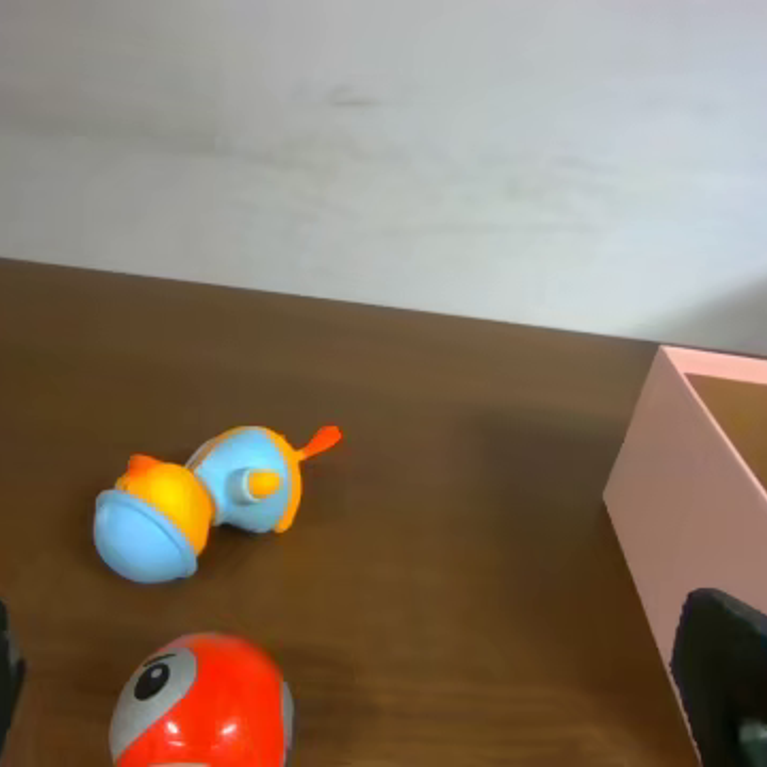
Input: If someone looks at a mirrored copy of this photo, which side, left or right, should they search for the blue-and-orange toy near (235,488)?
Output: Right.
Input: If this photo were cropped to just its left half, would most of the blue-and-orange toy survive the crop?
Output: Yes.
